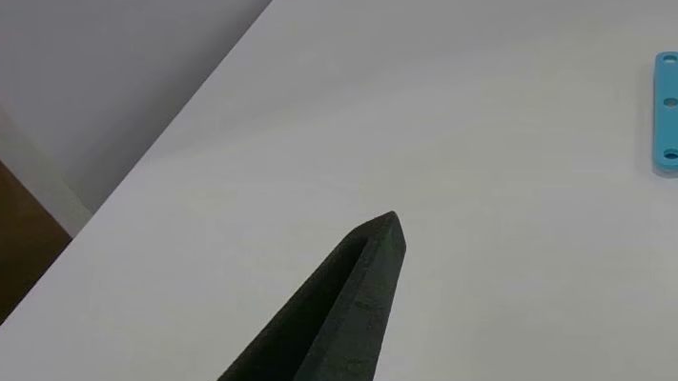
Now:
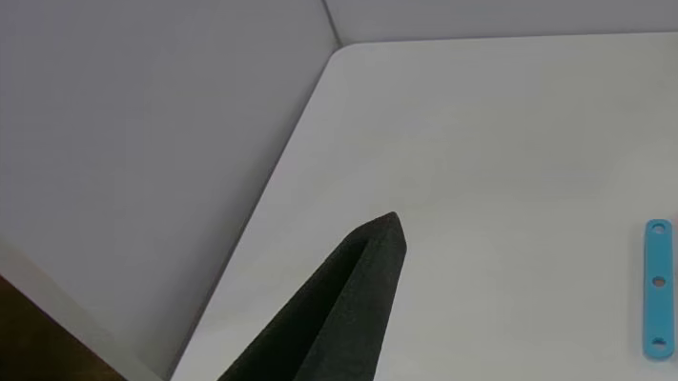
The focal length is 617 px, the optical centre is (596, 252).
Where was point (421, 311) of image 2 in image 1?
[397, 141]
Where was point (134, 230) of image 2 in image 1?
[73, 42]
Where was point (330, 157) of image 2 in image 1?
[309, 21]
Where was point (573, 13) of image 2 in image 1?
out of view
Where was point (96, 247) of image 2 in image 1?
[21, 43]
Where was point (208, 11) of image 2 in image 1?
out of view
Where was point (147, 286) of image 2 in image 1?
[86, 112]
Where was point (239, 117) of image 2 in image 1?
out of view
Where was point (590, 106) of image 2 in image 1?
out of view
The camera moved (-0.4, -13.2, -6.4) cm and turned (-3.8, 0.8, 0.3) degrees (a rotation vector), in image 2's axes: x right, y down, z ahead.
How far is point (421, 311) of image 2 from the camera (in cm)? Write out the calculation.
Match in image 1: (397, 141)
Lens distortion: small
Without the rotation = (397, 141) rotated by (3.8, -0.8, -0.3) degrees = (384, 99)
Disparity in y = 99 - 311 = -212 px
Pixels from centre = 99 - 252 = -153 px
Depth = (focal length × move down - pixels from centre × move ahead) / disparity = (617 × (-13.2) - (-153) × (-6.4)) / (-212) = (-8144.4 - 979.2) / (-212) = -9123.6 / (-212) = 43.0 cm
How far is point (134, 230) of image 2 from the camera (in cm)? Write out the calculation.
Match in image 1: (73, 42)
Lens distortion: small
Without the rotation = (73, 42) rotated by (3.8, -0.8, -0.3) degrees = (43, -5)
Disparity in y = -5 - 230 = -235 px
Pixels from centre = -5 - 252 = -257 px
Depth = (focal length × move down - pixels from centre × move ahead) / disparity = (617 × (-13.2) - (-257) × (-6.4)) / (-235) = (-8144.4 - 1644.8) / (-235) = -9789.2 / (-235) = 41.7 cm
